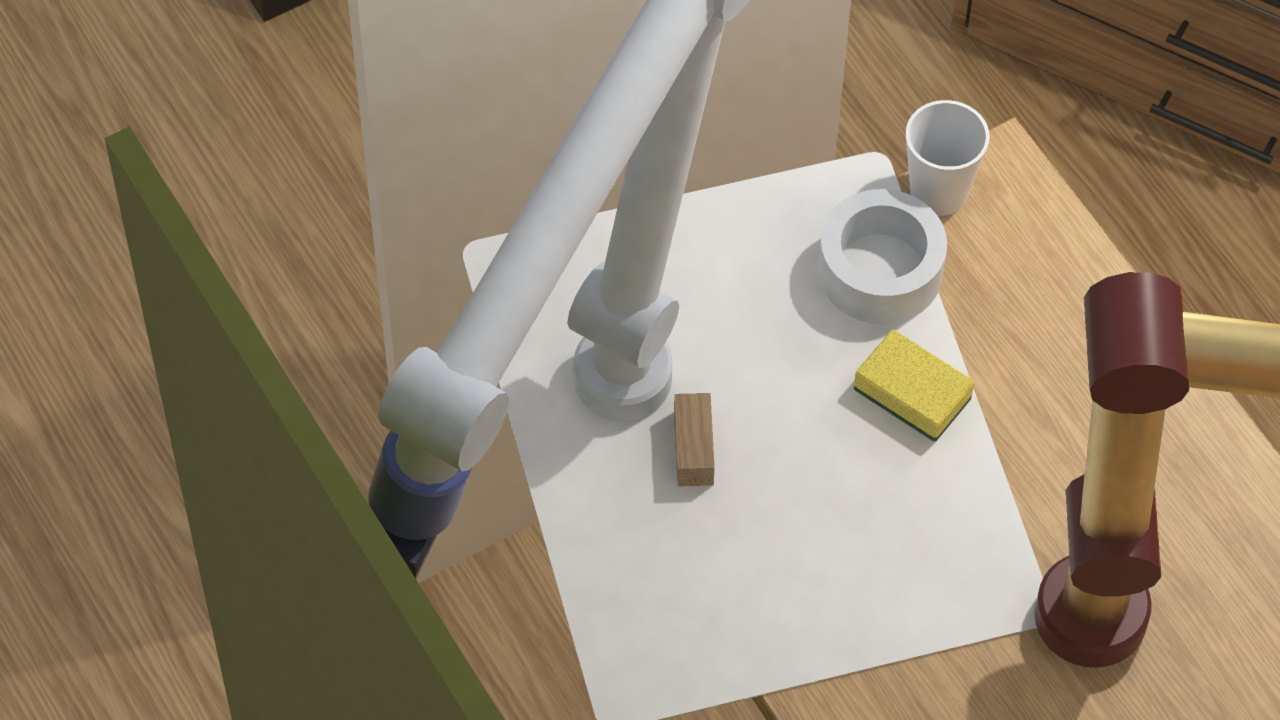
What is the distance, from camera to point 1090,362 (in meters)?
2.556

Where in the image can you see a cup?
[945, 153]

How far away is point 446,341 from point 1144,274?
1.669 feet

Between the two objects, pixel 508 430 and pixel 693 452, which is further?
pixel 508 430

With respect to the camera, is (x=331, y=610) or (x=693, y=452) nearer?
(x=331, y=610)

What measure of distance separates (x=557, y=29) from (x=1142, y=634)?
783 millimetres

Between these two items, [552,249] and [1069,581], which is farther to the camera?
[1069,581]

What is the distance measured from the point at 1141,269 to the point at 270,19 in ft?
3.647

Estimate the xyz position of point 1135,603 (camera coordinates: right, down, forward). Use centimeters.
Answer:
(41.1, 20.2, 292.9)

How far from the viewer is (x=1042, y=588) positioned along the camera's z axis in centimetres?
293.6

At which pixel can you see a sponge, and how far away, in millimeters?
(913, 385), 3038 millimeters

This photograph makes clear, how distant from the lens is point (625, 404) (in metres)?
3.025

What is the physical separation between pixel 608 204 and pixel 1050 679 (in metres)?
0.821

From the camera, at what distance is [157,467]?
4.047 m

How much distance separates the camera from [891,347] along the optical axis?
3.057 m

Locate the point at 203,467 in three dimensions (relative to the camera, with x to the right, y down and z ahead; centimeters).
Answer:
(-34.4, 8.5, 278.6)

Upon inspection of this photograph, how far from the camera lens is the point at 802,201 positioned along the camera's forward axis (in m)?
3.168

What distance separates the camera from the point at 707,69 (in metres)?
2.764

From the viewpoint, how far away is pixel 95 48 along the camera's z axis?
4343 millimetres
